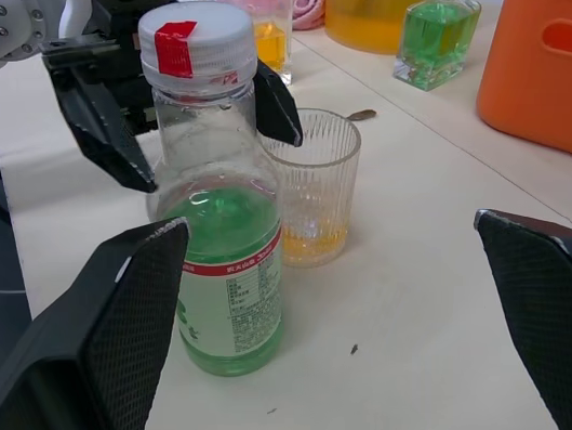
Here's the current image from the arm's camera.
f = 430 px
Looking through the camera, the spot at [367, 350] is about 26.2cm away.
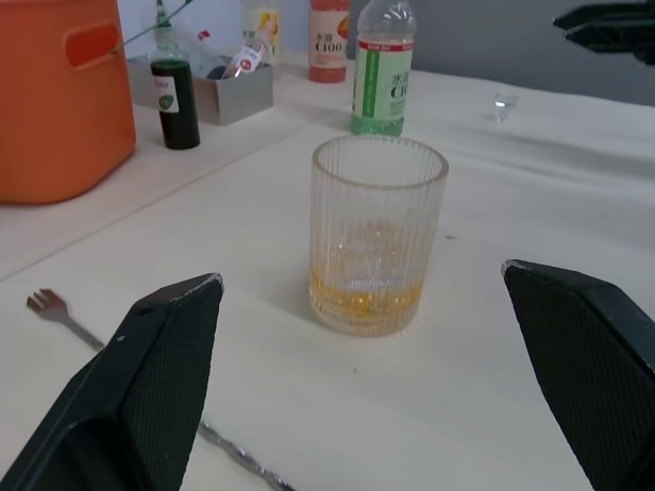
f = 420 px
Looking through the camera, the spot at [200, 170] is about 40.4cm away.
